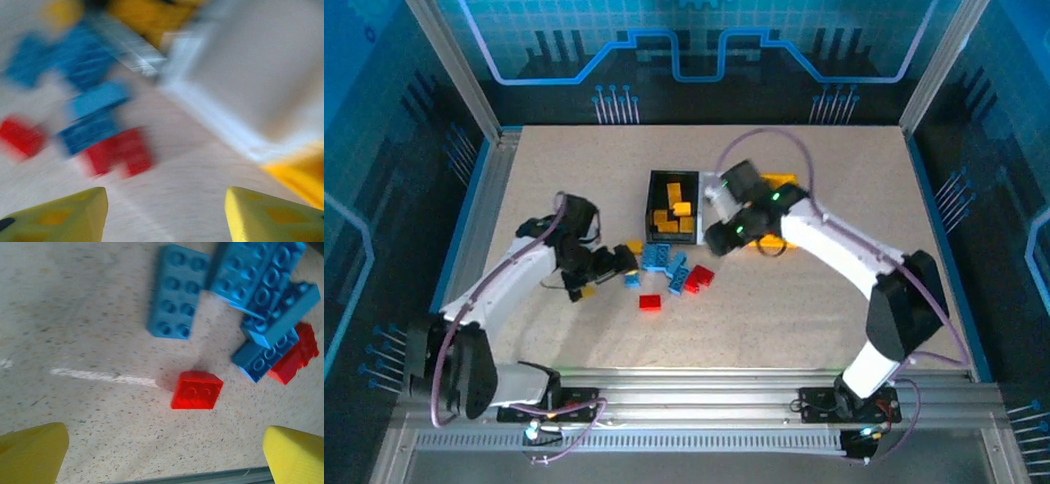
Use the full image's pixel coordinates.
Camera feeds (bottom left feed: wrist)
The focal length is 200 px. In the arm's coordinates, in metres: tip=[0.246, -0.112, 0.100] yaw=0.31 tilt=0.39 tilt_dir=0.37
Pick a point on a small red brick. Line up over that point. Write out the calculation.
Small red brick: at (196, 390)
Going straight down, the gripper lands at: (125, 360)
Offset right in the picture ≈ 0.058 m
Offset up in the picture ≈ -0.031 m
Picture right, in the arm's axes = (cos(yaw), sin(yaw)) = (cos(0.31), sin(0.31)) = (0.952, 0.305)
Picture up, in the arm's axes = (-sin(yaw), cos(yaw)) = (-0.305, 0.952)
Move = offset right * picture right + offset up * picture up = 0.058 * (0.952, 0.305) + (-0.031) * (-0.305, 0.952) = (0.065, -0.012) m
Goal = tip + move = (0.246, -0.112) + (0.065, -0.012) = (0.311, -0.124) m
Length of the move = sqrt(0.065^2 + (-0.012)^2) = 0.066 m
Lined up to begin with (within 0.02 m)? 0.066 >= 0.02, so no
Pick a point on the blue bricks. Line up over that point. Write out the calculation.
Blue bricks: at (177, 292)
Going straight down, the gripper lands at: (125, 360)
Offset right in the picture ≈ 0.037 m
Offset up in the picture ≈ 0.056 m
Picture right, in the arm's axes = (cos(yaw), sin(yaw)) = (cos(0.31), sin(0.31)) = (0.952, 0.305)
Picture up, in the arm's axes = (-sin(yaw), cos(yaw)) = (-0.305, 0.952)
Move = offset right * picture right + offset up * picture up = 0.037 * (0.952, 0.305) + 0.056 * (-0.305, 0.952) = (0.018, 0.065) m
Goal = tip + move = (0.246, -0.112) + (0.018, 0.065) = (0.264, -0.047) m
Length of the move = sqrt(0.018^2 + 0.065^2) = 0.067 m
Lined up to begin with (within 0.02 m)? 0.067 >= 0.02, so no
